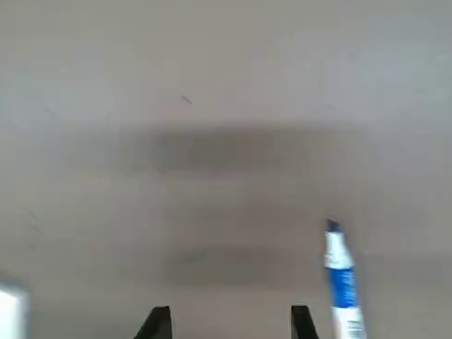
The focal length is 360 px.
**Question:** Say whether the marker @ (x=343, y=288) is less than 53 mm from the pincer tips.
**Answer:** no

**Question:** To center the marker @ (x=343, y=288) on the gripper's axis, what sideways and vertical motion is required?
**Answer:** right 71 mm, down 21 mm

